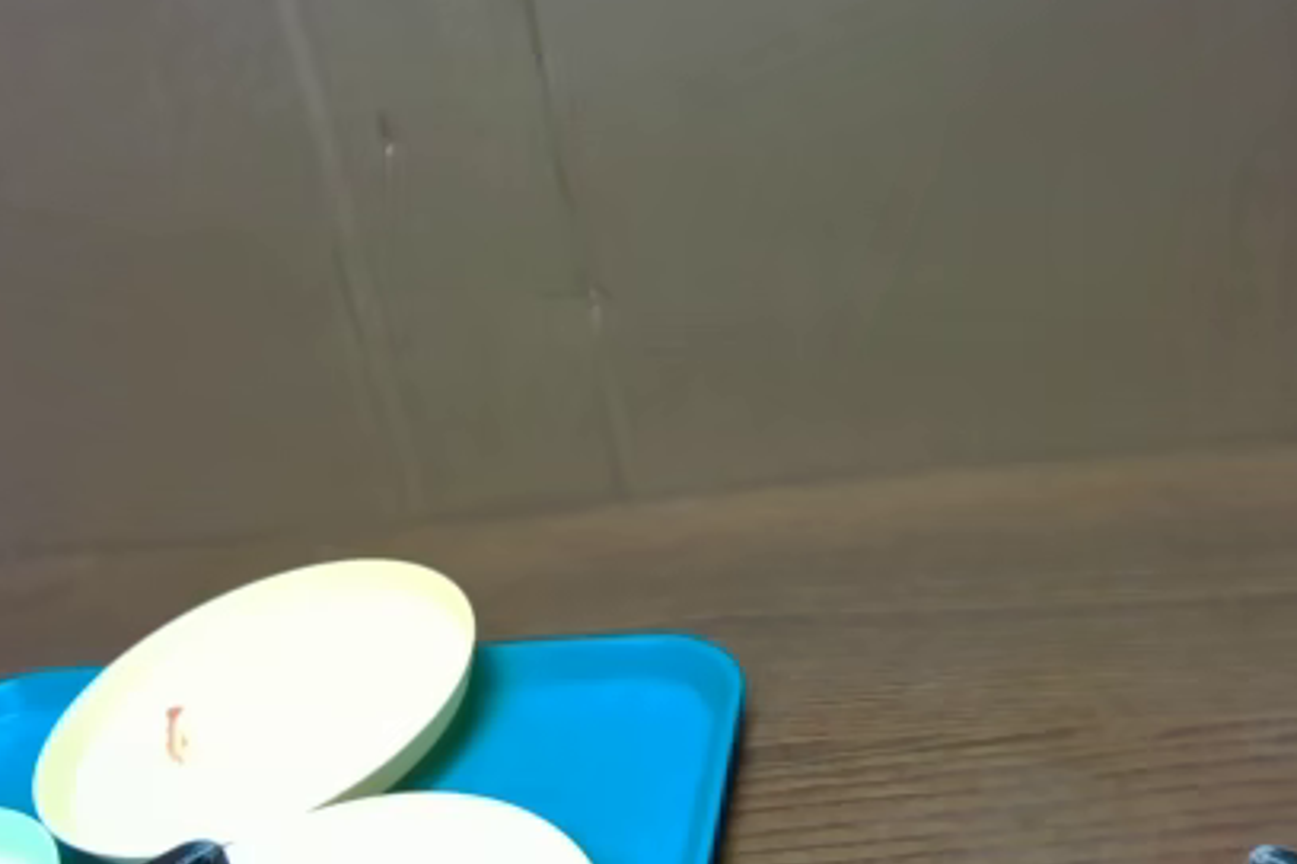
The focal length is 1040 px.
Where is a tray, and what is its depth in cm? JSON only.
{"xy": [594, 734], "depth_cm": 42.9}
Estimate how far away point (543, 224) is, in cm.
58.4
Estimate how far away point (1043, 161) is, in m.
0.53
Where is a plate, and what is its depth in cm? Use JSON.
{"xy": [269, 712], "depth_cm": 46.7}
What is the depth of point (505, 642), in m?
0.49
